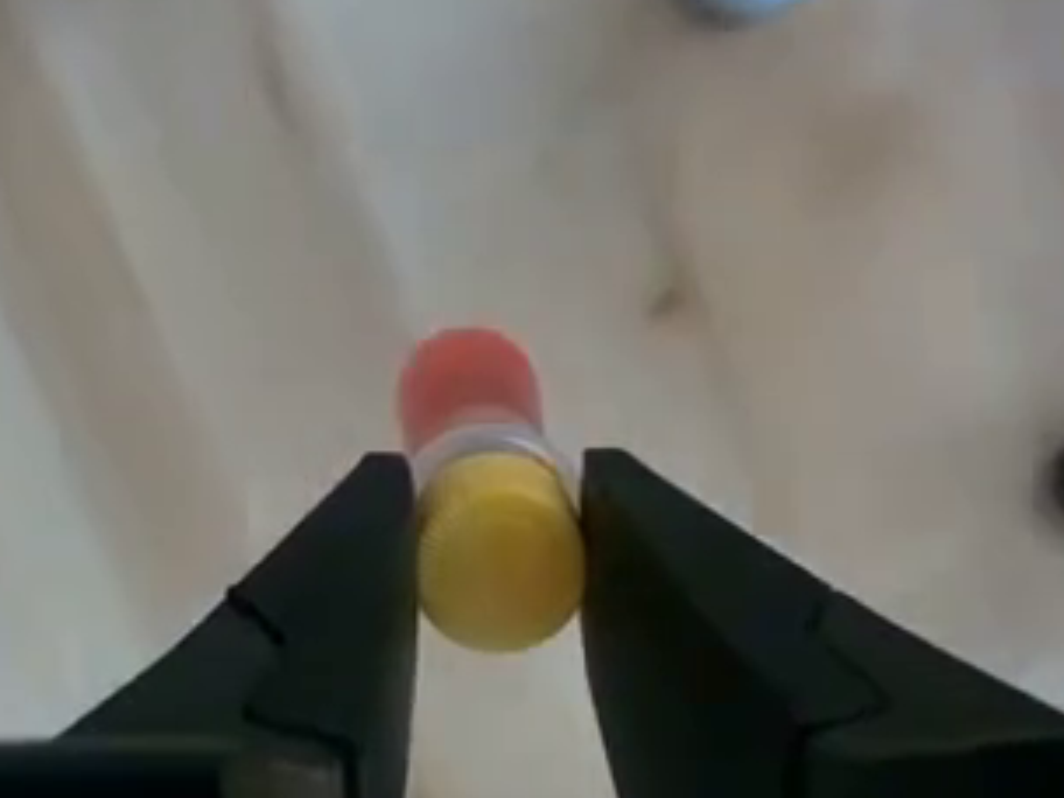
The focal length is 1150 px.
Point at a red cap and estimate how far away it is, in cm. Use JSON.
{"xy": [467, 372], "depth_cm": 15.7}
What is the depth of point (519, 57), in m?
0.19
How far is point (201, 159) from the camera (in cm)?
19.8
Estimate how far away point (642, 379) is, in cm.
19.6
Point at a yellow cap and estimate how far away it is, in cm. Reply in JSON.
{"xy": [498, 537], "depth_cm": 9.4}
